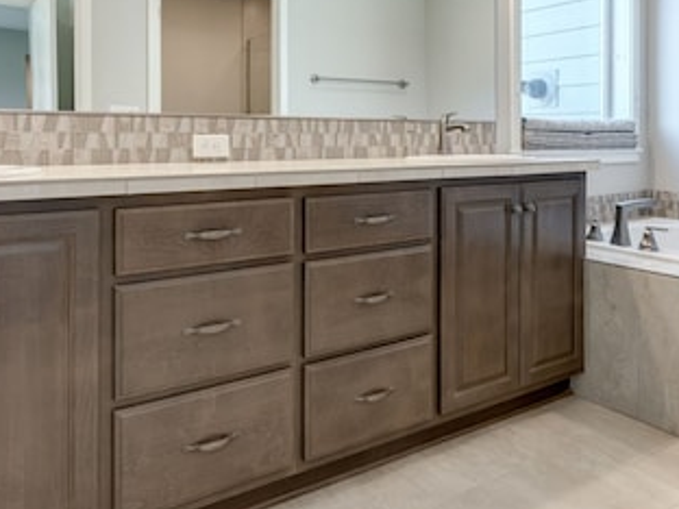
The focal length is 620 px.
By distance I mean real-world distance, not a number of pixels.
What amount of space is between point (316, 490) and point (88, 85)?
4.34ft

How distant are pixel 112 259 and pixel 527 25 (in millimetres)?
2054

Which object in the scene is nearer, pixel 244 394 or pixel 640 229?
pixel 244 394

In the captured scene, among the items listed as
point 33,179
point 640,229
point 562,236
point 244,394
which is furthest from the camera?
point 640,229

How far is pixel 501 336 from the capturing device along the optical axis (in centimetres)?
212

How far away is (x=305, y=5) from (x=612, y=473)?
71.6 inches

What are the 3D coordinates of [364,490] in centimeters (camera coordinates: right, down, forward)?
(9, 66, 192)

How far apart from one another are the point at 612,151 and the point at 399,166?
5.76ft

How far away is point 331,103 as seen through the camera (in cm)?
223

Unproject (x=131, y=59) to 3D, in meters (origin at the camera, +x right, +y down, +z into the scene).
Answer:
(-0.60, -0.58, 1.87)

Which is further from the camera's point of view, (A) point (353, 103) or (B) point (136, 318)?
(A) point (353, 103)

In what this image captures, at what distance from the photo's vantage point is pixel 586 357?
7.85 feet

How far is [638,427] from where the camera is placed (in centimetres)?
219

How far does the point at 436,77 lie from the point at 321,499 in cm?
156

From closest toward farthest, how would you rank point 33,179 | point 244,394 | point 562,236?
point 33,179 → point 244,394 → point 562,236

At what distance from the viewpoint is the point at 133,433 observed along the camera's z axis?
1552mm

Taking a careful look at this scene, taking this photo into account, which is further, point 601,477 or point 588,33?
point 588,33

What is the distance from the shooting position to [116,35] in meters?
1.85

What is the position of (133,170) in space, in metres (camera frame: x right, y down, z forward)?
(-0.47, -0.21, 1.53)

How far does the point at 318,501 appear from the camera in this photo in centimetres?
188

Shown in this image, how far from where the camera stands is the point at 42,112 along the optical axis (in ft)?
5.86

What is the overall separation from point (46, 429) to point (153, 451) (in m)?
0.24

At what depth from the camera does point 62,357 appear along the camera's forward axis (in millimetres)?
1447
